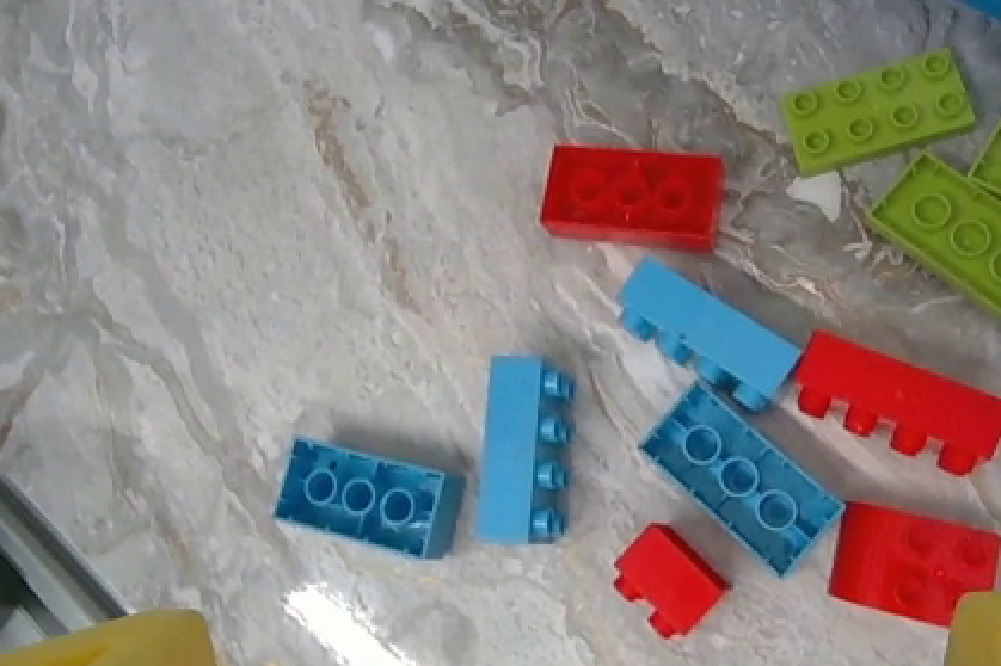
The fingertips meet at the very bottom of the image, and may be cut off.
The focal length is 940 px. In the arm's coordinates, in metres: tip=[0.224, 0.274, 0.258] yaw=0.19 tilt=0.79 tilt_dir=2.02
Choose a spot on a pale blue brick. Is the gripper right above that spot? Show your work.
Pale blue brick: pixel (526, 449)
Spot straight below the gripper: (760, 606)
Error right in the picture ≈ -0.072 m
Error up in the picture ≈ 0.053 m
Picture right, in the arm's axes = (cos(yaw), sin(yaw)) = (cos(0.19), sin(0.19)) = (0.982, 0.189)
Picture up, in the arm's axes = (-sin(yaw), cos(yaw)) = (-0.189, 0.982)
Move = error right * picture right + error up * picture up = -0.072 * (0.982, 0.189) + 0.053 * (-0.189, 0.982) = (-0.081, 0.038) m
New position = tip + move = (0.224, 0.274) + (-0.081, 0.038) = (0.143, 0.312) m
Length of the move = sqrt((-0.081)^2 + 0.038^2) = 0.089 m
Lined up (within 0.02 m)? 0.089 >= 0.02, so no
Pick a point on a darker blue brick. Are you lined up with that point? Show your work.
Darker blue brick: pixel (369, 495)
Spot straight below the gripper: (760, 606)
Error right in the picture ≈ -0.141 m
Error up in the picture ≈ 0.042 m
Picture right, in the arm's axes = (cos(yaw), sin(yaw)) = (cos(0.19), sin(0.19)) = (0.982, 0.189)
Picture up, in the arm's axes = (-sin(yaw), cos(yaw)) = (-0.189, 0.982)
Move = error right * picture right + error up * picture up = -0.141 * (0.982, 0.189) + 0.042 * (-0.189, 0.982) = (-0.146, 0.015) m
New position = tip + move = (0.224, 0.274) + (-0.146, 0.015) = (0.078, 0.289) m
Length of the move = sqrt((-0.146)^2 + 0.015^2) = 0.147 m
Lined up (within 0.02 m)? 0.147 >= 0.02, so no
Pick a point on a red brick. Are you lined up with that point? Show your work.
Red brick: pixel (631, 194)
Spot straight below the gripper: (760, 606)
Error right in the picture ≈ -0.034 m
Error up in the picture ≈ 0.146 m
Picture right, in the arm's axes = (cos(yaw), sin(yaw)) = (cos(0.19), sin(0.19)) = (0.982, 0.189)
Picture up, in the arm's axes = (-sin(yaw), cos(yaw)) = (-0.189, 0.982)
Move = error right * picture right + error up * picture up = -0.034 * (0.982, 0.189) + 0.146 * (-0.189, 0.982) = (-0.061, 0.137) m
New position = tip + move = (0.224, 0.274) + (-0.061, 0.137) = (0.163, 0.411) m
Length of the move = sqrt((-0.061)^2 + 0.137^2) = 0.150 m
Lined up (within 0.02 m)? 0.150 >= 0.02, so no
